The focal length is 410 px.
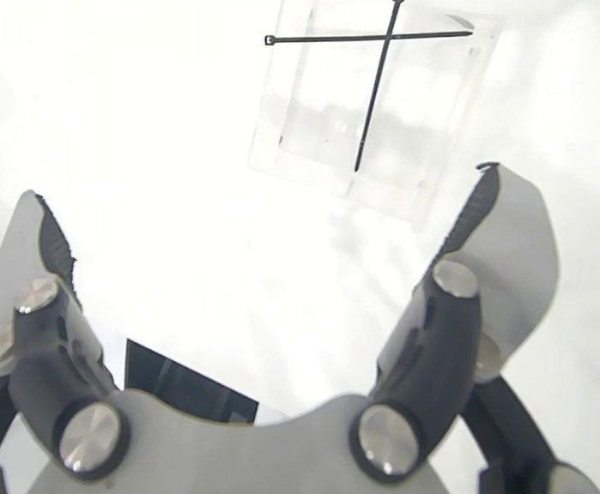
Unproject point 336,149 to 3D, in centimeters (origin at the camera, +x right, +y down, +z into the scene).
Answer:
(2.2, -6.0, 22.4)

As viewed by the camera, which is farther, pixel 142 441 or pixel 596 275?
pixel 596 275

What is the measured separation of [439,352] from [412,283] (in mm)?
177

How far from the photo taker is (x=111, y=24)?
0.746ft

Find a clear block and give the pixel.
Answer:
[298,119]

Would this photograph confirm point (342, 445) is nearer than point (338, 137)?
Yes

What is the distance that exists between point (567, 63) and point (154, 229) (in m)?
0.265

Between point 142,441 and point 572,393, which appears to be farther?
point 572,393

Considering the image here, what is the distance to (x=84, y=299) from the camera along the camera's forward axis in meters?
0.342

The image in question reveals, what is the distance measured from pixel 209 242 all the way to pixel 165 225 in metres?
0.038

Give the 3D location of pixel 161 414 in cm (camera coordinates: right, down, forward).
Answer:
(-2.3, 2.6, 6.7)

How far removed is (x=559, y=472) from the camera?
0.079m

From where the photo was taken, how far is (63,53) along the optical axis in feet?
0.812

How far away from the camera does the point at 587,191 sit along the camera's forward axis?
7.91 inches

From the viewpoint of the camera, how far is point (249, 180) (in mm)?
248

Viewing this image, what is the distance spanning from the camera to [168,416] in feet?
0.219

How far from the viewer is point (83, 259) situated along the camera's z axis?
324mm

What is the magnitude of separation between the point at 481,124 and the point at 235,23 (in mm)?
147
